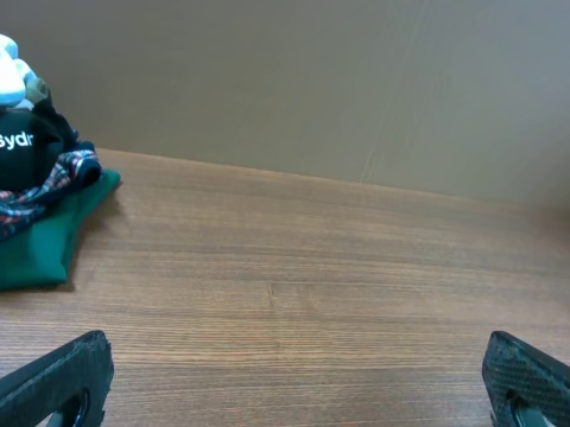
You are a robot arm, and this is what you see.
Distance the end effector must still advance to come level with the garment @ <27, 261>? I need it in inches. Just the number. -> 7.4
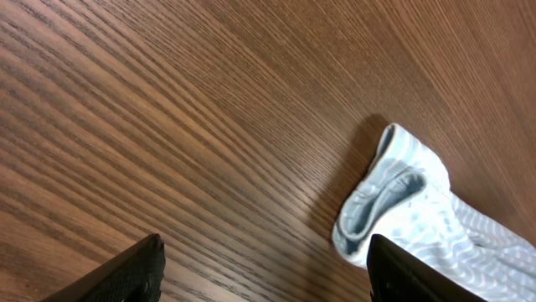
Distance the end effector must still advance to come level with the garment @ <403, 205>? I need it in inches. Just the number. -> 3.9
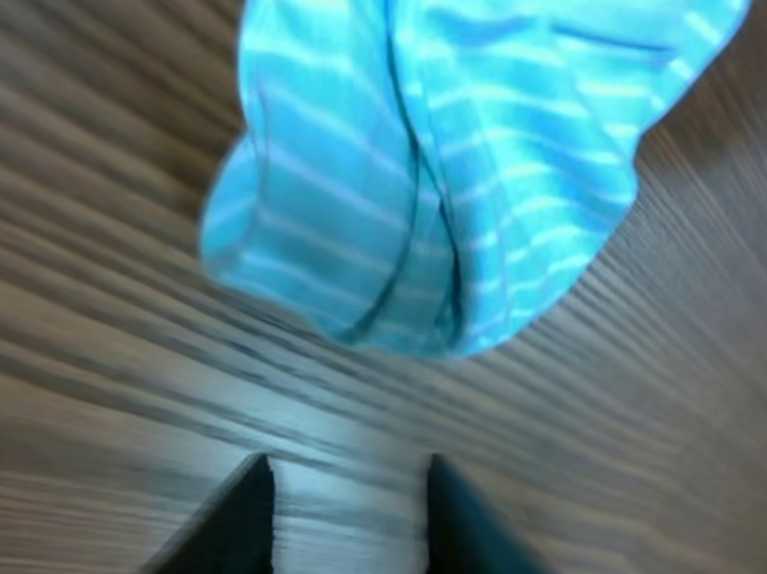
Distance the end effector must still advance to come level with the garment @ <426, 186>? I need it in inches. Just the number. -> 1.6
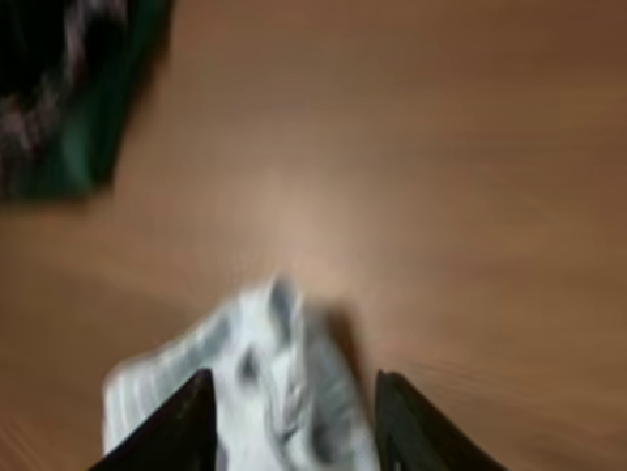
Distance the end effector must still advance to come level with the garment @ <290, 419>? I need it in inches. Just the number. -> 2.6
